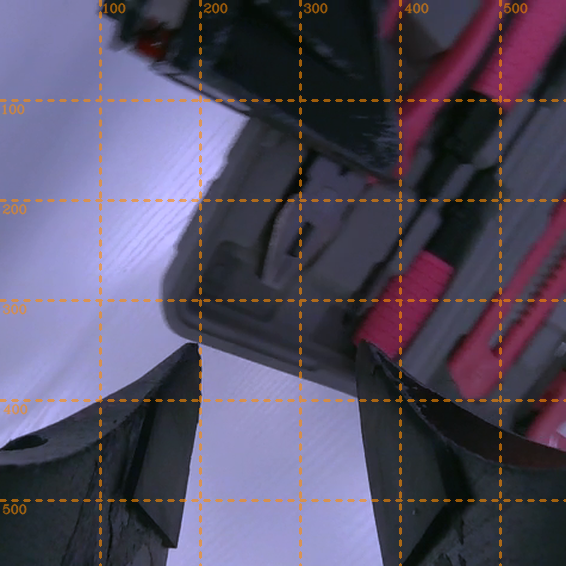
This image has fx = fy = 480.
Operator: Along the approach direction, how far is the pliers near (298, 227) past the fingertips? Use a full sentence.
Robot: Depth-wise, along the approach, the pliers near (298, 227) lie in front of the fingers by 0.041 meters.
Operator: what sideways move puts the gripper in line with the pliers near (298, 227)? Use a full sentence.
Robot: The arm's lateral step to align the jaws with the pliers near (298, 227) is 0.006 meters right.
